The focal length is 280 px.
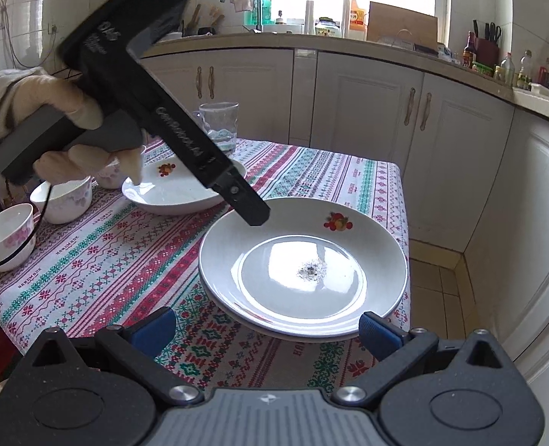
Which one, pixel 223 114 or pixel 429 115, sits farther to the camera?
pixel 429 115

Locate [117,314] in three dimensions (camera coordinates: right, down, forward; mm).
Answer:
(-140, 79, 216)

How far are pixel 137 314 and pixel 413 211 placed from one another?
1098mm

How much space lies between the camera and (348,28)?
1.138 m

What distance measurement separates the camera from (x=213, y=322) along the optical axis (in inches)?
8.70

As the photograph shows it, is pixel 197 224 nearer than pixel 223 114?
Yes

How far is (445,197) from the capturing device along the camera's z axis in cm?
97.8

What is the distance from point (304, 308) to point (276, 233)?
0.098 meters

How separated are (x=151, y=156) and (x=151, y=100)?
0.477 metres

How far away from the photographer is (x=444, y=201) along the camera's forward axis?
3.232 ft

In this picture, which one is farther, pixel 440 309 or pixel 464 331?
pixel 440 309

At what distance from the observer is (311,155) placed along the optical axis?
0.561 meters

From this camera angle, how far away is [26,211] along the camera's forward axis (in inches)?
11.13

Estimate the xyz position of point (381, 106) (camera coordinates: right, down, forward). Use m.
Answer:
(0.381, -0.422, 0.911)

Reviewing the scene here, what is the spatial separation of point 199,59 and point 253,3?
47.9 cm

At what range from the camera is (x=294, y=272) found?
25.8 centimetres

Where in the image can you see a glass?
(221,125)

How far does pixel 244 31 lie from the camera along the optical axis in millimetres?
1325
